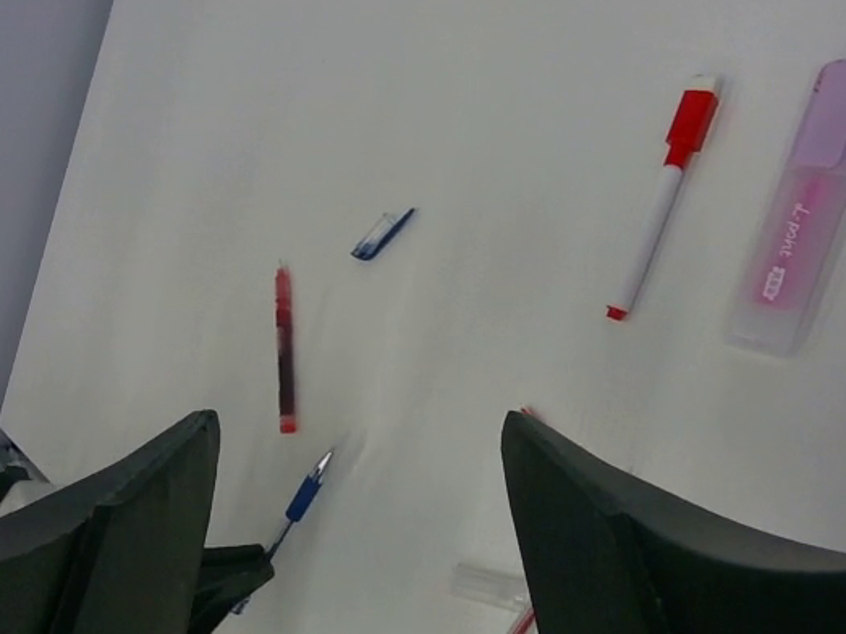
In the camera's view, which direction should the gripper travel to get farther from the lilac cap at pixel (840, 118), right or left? left
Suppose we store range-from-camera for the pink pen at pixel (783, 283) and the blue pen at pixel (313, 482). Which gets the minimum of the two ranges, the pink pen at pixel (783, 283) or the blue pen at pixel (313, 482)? the pink pen
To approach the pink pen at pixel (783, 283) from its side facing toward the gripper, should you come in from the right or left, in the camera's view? left
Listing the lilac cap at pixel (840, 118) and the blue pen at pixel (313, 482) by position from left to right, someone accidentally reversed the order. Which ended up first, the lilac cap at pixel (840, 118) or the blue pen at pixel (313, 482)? the lilac cap
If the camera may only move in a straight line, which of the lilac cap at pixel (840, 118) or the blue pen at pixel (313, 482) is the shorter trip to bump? the lilac cap
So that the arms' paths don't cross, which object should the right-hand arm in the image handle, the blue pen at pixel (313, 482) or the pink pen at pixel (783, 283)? the pink pen
